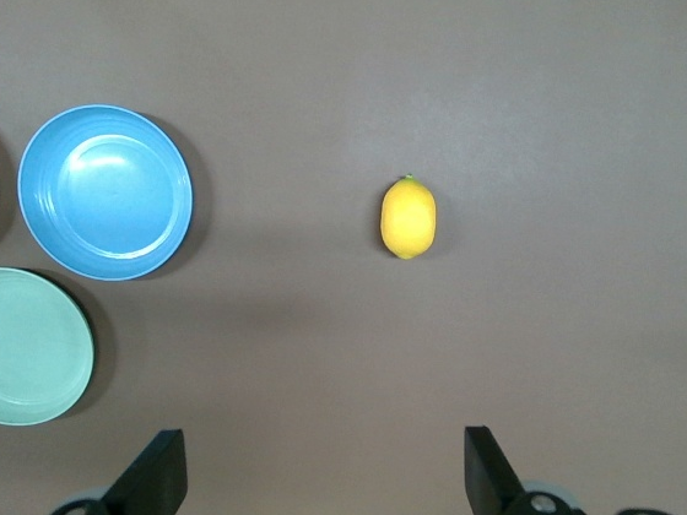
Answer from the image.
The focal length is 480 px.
How far into the scene is point (112, 124), counting from the camera?
21.3 in
From where this photo was taken, how far away is point (4, 255)?
23.0 in
How far does point (475, 492) lie from the point of view of this shot?
5.3 in
Between point (658, 373) and point (310, 136), how far is it?
20.3 in
